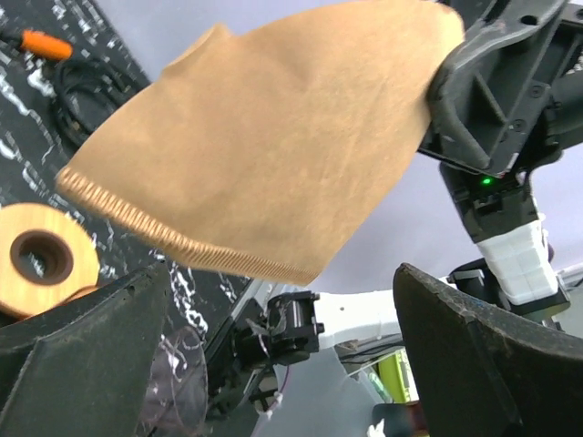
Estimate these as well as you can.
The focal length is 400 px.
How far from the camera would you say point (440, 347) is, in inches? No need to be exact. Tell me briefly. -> Relative to the camera, point (440, 347) sits at a depth of 4 inches.
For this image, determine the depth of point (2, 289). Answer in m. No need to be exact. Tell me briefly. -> The z-distance from the camera to point (2, 289) is 0.34 meters.
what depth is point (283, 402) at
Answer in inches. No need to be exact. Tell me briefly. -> Point (283, 402) has a depth from the camera of 25 inches.
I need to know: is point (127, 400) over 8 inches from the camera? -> no
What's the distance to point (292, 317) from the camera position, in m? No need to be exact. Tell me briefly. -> Along the camera's viewing axis, point (292, 317) is 0.52 meters out.
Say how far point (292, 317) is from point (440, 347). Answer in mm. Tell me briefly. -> The estimated distance from point (440, 347) to point (292, 317) is 428 millimeters.
